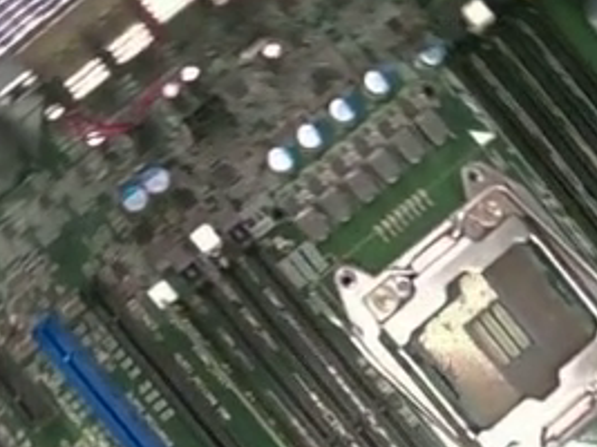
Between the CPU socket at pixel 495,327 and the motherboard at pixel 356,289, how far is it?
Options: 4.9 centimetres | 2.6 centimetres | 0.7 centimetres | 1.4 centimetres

4.9 centimetres

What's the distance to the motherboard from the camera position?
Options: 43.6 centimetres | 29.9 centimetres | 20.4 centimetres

29.9 centimetres

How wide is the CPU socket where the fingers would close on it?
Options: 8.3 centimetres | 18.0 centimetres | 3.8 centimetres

8.3 centimetres

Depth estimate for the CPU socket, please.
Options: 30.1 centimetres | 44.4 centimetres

30.1 centimetres

